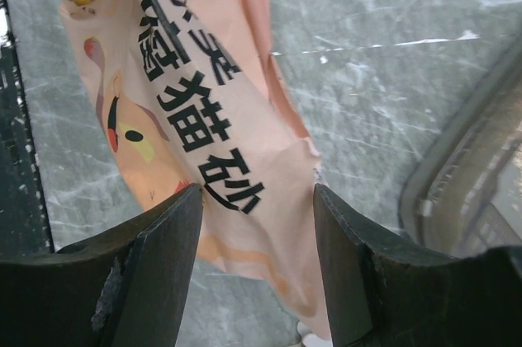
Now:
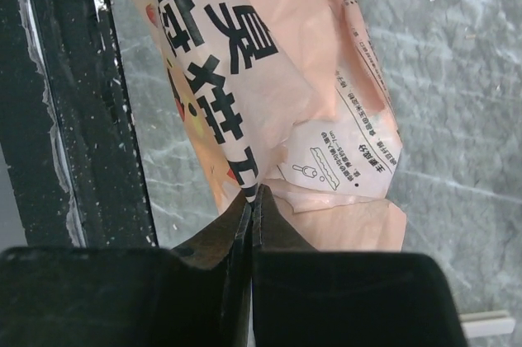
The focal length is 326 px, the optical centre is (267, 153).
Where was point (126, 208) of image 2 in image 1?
[25, 254]
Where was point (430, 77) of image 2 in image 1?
[323, 127]
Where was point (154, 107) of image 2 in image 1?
[63, 148]
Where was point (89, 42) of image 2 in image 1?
out of view
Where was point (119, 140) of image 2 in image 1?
[19, 181]
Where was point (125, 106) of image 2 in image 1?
[28, 146]
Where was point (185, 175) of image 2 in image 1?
[95, 216]
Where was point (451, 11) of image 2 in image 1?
[338, 73]
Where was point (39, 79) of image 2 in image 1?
out of view
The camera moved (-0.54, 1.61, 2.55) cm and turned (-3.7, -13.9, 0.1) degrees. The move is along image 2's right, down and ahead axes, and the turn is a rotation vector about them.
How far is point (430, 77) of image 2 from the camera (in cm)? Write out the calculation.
Same point in image 1: (323, 127)
Lens distortion: small
Without the rotation = (323, 127) rotated by (3.7, 13.9, -0.1) degrees = (411, 103)
Shift in y = 103 - 77 = 26 px
Pixels from centre = 103 - 153 = -50 px
Depth = (focal length * move down - pixels from centre * move ahead) / shift = (326 * 1.61 - (-50) * 2.55) / 26 = (524.86 - (-127.5)) / 26 = 652.36 / 26 = 25.1 cm
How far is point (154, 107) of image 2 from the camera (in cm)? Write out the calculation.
Same point in image 1: (63, 148)
Lens distortion: small
Without the rotation = (63, 148) rotated by (3.7, 13.9, -0.1) degrees = (160, 129)
Shift in y = 129 - 107 = 22 px
Pixels from centre = 129 - 153 = -24 px
Depth = (focal length * move down - pixels from centre * move ahead) / shift = (326 * 1.61 - (-24) * 2.55) / 22 = (524.86 - (-61.2)) / 22 = 586.06 / 22 = 26.6 cm
